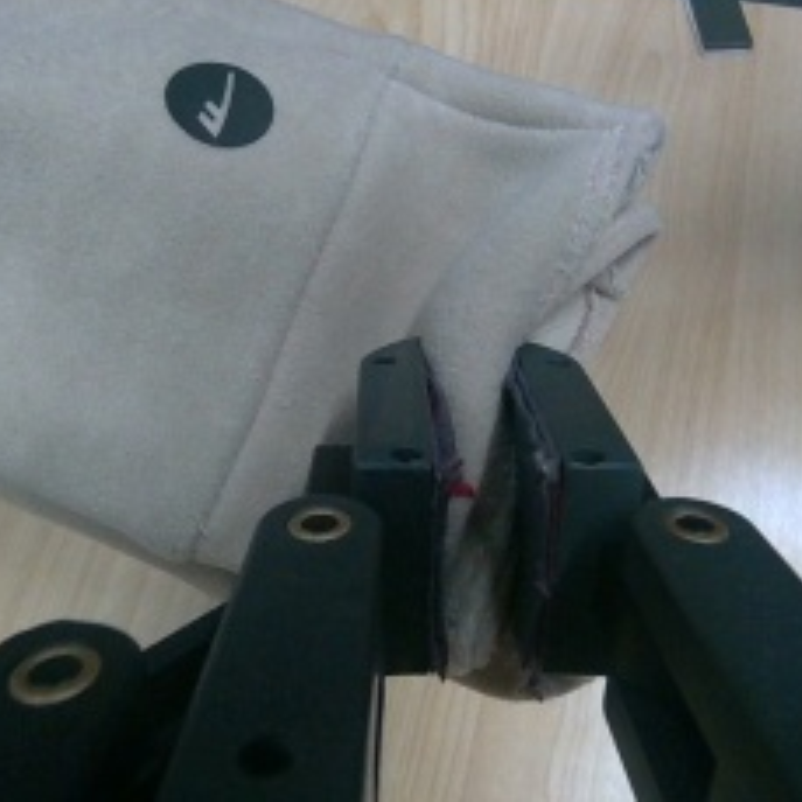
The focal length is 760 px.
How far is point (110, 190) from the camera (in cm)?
13.1
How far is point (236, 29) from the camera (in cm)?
16.2
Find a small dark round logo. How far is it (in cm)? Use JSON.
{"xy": [218, 99], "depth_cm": 14.8}
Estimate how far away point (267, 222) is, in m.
0.129
